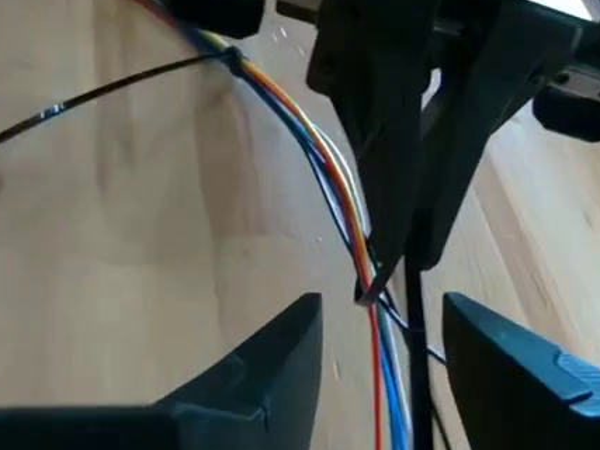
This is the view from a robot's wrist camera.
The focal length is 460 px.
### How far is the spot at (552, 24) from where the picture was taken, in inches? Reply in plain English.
Relative to the camera, the spot at (552, 24) sits at a depth of 5.0 in.

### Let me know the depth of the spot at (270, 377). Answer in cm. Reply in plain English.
Measured from the camera, the spot at (270, 377) is 6.4 cm away.

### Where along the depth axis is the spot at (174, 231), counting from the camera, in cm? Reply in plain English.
The z-distance from the camera to the spot at (174, 231) is 20.3 cm.

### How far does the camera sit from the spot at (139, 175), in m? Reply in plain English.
The spot at (139, 175) lies at roughly 0.210 m from the camera.

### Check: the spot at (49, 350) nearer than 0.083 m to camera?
Nope

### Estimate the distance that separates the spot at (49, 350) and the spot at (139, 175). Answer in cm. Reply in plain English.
The spot at (49, 350) and the spot at (139, 175) sit about 8.2 cm from each other.

